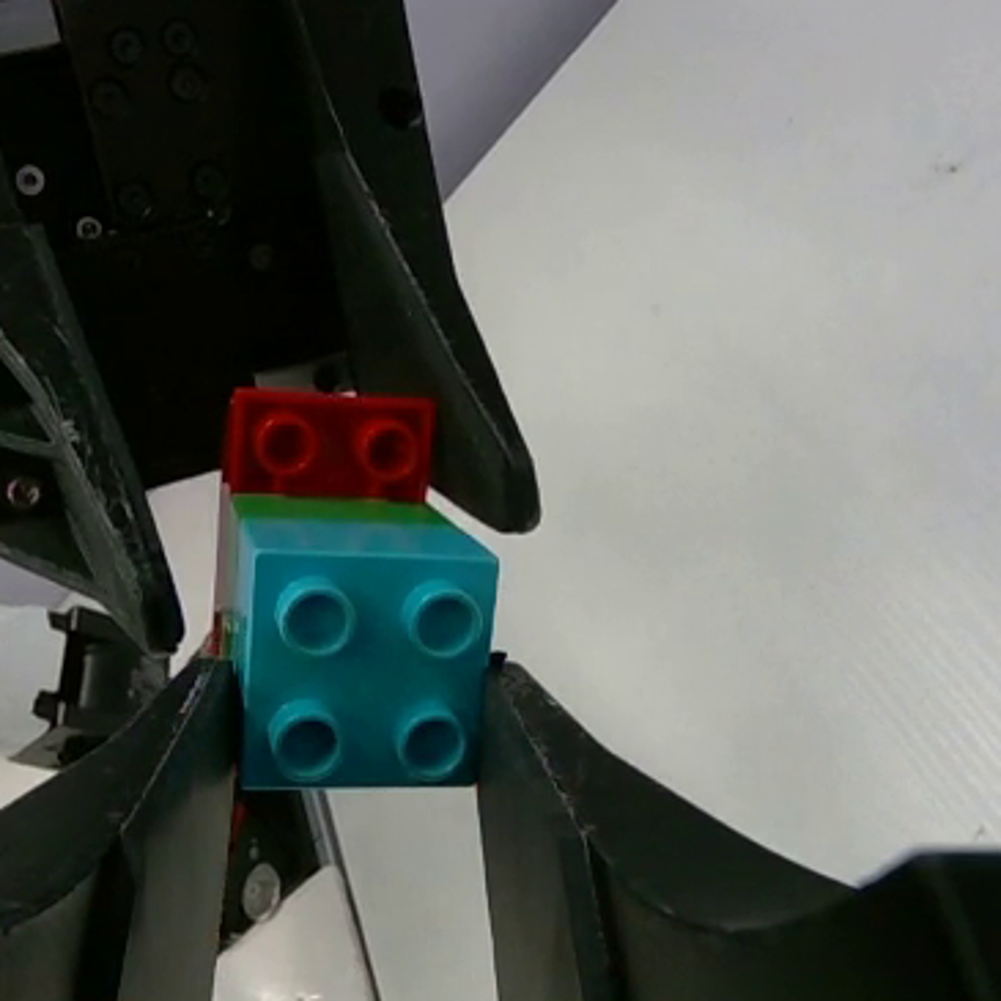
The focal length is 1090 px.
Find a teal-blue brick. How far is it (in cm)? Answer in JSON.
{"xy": [360, 615], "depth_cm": 13.3}
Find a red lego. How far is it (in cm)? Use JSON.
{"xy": [294, 445], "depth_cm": 16.5}
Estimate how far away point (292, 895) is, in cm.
56.1
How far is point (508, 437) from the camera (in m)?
0.162
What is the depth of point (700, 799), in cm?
41.0
